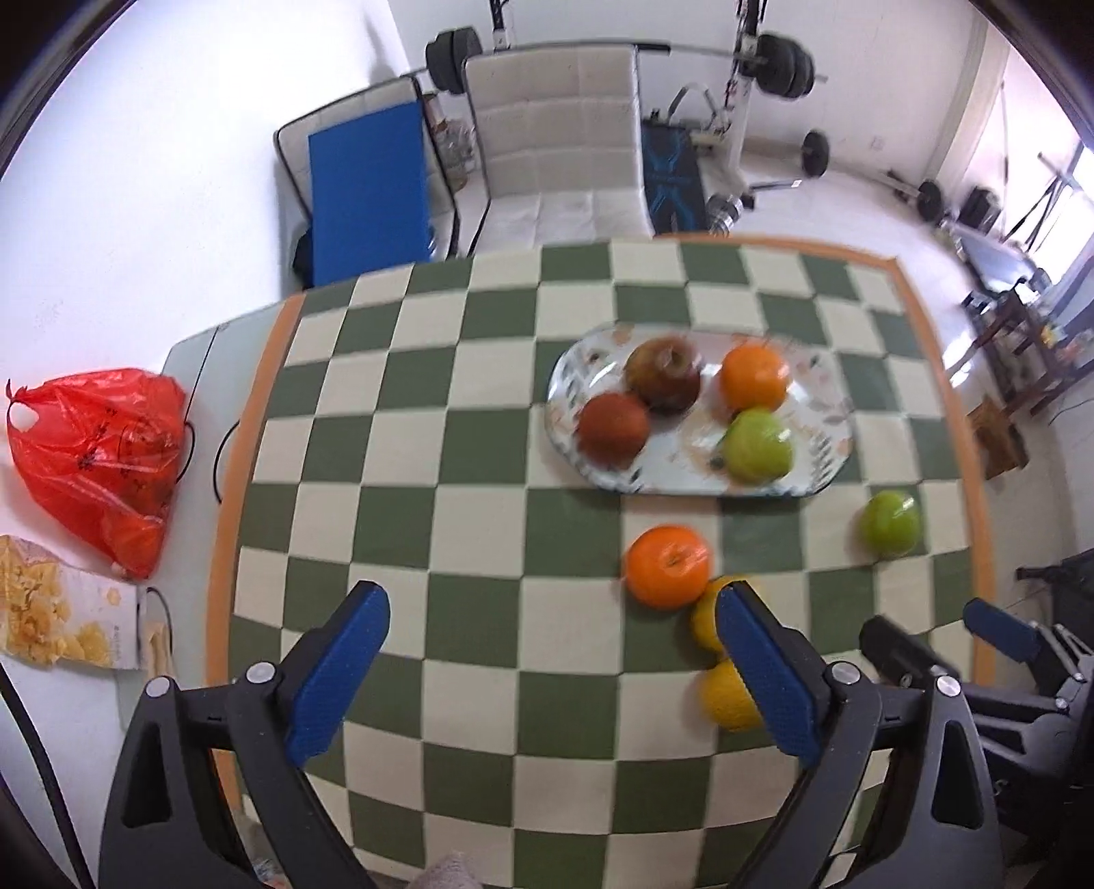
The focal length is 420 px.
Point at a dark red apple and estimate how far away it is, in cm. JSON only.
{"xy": [665, 375], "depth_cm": 30.2}
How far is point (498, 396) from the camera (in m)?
0.38
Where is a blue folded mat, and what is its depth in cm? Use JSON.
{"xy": [370, 184], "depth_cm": 72.9}
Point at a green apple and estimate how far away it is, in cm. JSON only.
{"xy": [757, 446], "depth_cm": 28.5}
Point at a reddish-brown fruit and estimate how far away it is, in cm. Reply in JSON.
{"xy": [614, 429], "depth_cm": 29.6}
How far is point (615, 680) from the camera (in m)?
0.29
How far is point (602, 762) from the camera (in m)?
0.27
